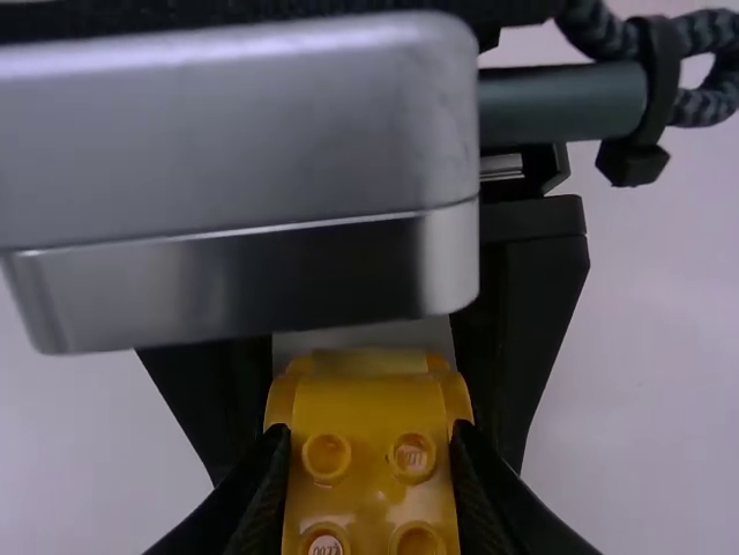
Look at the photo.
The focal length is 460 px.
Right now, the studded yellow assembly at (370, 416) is 8 millimetres from the gripper tips.
